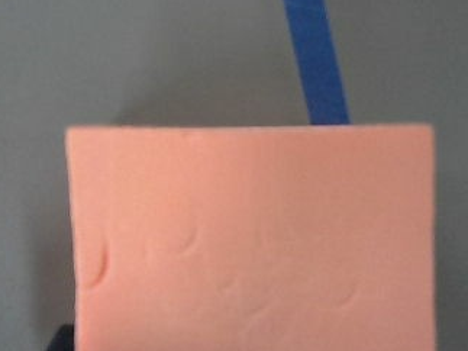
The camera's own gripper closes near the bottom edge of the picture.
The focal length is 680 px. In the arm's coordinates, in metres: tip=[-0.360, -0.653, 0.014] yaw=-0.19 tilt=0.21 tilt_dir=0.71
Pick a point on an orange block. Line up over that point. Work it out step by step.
Orange block: at (255, 261)
Spot straight below the gripper: (298, 343)
Gap right in the image ≈ -0.015 m
Gap up in the image ≈ 0.028 m
Image right, in the arm's axes = (cos(yaw), sin(yaw)) = (cos(-0.19), sin(-0.19)) = (0.982, -0.189)
Image up, in the arm's axes = (-sin(yaw), cos(yaw)) = (0.189, 0.982)
Move = gap right × image right + gap up × image up = -0.015 × (0.982, -0.189) + 0.028 × (0.189, 0.982) = (-0.009, 0.030) m
New position = tip + move = (-0.360, -0.653) + (-0.009, 0.030) = (-0.369, -0.623) m
Length of the move = √((-0.009)² + 0.030²) = 0.031 m
Lined up already (within 0.02 m)? 0.031 ≥ 0.02, so no
